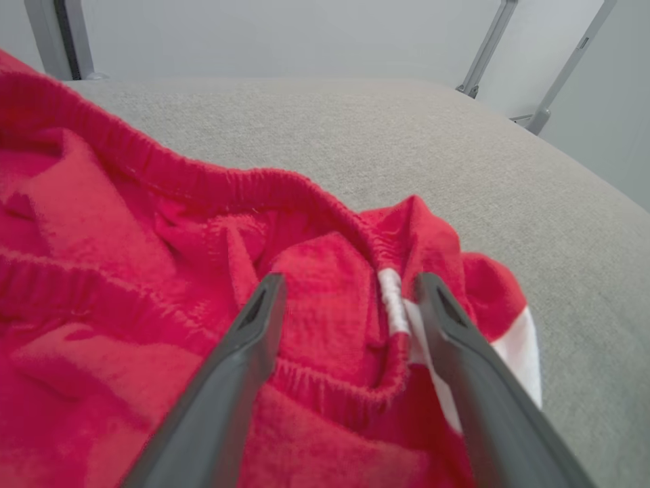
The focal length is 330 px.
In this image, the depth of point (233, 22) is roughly 612 millimeters.
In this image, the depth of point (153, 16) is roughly 545 millimeters.
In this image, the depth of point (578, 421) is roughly 149 millimeters.
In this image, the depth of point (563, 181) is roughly 377 millimeters.
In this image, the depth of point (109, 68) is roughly 563 millimeters.
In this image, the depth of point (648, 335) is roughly 212 millimeters.
